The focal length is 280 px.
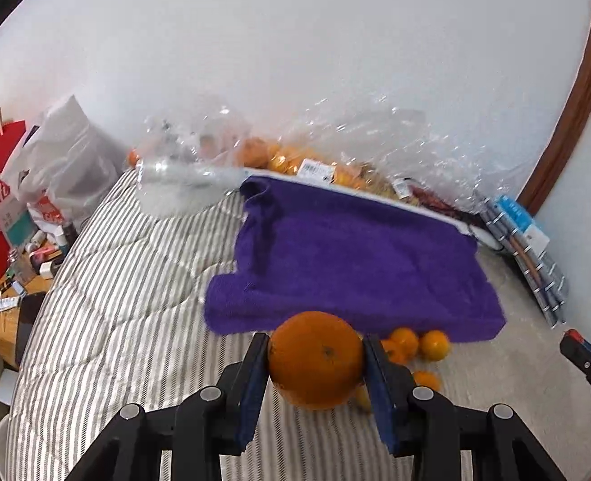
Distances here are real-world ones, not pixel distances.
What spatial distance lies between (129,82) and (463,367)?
70.5 cm

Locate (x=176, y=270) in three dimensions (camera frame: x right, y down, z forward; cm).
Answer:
(-12.8, 3.0, 27.6)

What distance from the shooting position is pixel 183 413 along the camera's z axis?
6.3 cm

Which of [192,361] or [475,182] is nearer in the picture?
[192,361]

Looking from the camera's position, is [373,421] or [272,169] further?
[272,169]

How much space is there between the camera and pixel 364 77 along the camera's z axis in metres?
0.45

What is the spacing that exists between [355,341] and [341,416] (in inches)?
5.43

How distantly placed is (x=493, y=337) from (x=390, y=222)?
0.757ft

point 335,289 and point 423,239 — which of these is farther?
point 423,239

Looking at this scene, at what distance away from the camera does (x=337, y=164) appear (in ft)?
1.52

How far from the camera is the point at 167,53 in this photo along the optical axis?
0.38 m

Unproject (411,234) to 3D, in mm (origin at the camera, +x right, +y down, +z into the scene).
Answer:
(182, -12, 410)

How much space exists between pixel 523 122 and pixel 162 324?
32.46 inches

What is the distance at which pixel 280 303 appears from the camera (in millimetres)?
230

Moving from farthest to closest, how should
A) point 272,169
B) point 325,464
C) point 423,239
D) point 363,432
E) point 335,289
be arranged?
point 272,169 > point 423,239 > point 335,289 > point 363,432 > point 325,464

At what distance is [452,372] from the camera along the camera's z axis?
244 millimetres

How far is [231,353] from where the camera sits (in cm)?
22.2

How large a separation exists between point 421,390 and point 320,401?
4.3cm

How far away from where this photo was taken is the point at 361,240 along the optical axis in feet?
1.22

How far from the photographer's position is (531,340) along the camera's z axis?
30.3cm

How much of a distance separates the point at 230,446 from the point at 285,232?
29.9 centimetres

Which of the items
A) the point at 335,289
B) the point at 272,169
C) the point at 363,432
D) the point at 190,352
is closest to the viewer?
the point at 363,432

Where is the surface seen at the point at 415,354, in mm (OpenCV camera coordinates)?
(126, 119, 255)
